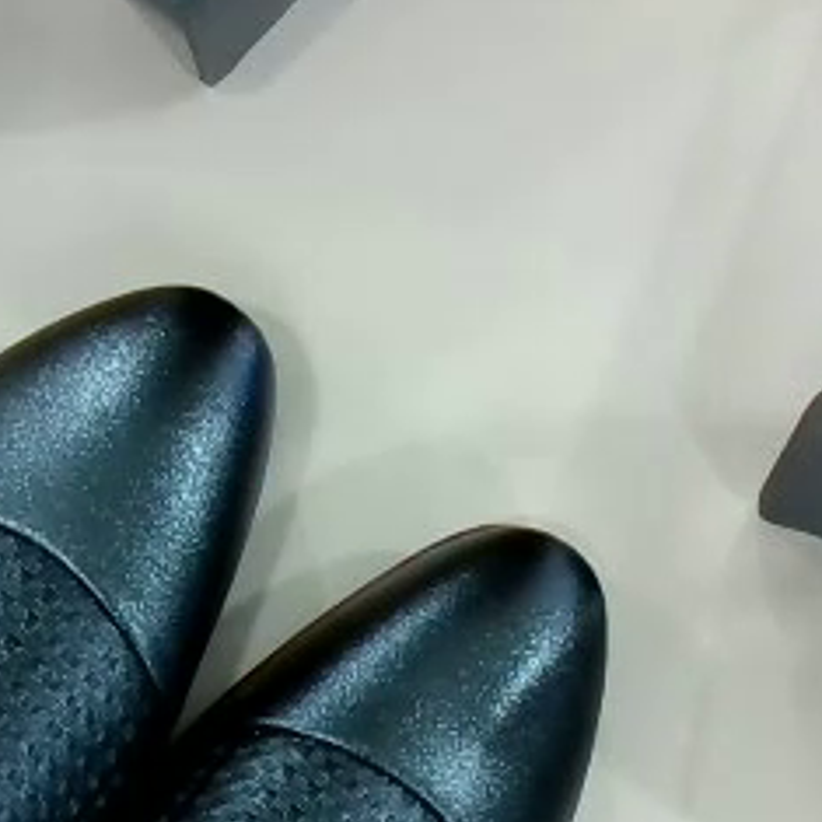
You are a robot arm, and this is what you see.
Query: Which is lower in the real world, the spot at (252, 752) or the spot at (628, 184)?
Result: The spot at (628, 184)
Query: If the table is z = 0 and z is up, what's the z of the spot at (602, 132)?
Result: 0 millimetres
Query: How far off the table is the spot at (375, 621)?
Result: 33 millimetres
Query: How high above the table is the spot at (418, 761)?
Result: 45 millimetres
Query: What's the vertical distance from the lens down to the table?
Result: 263 millimetres
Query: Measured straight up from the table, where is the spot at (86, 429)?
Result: 41 millimetres
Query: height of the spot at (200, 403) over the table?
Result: 36 millimetres
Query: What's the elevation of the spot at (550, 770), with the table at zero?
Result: 35 millimetres
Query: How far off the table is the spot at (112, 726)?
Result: 46 millimetres
